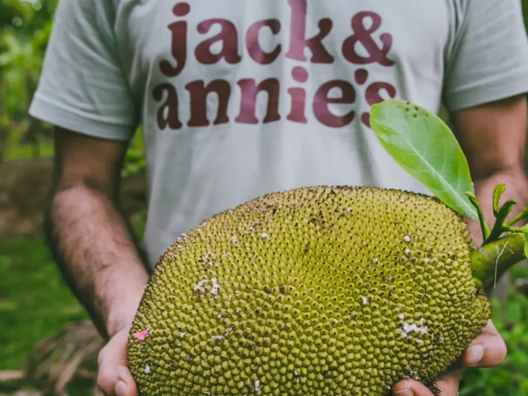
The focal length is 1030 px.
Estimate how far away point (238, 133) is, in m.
1.101
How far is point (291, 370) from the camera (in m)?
0.927
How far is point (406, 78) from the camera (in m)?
1.100
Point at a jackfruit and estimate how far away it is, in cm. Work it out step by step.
Position in the image: (300, 317)
Opposite edges: (138, 385), (469, 246)
Apparent size = √((469 − 138)² + (385 − 246)²) = 359 px
Real size ≈ 33.0 cm
Depth = focal length × real size ÷ apparent size = 1030 × 33.0 ÷ 359 = 94.7 cm
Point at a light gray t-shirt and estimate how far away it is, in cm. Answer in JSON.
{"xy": [277, 40], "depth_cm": 110.8}
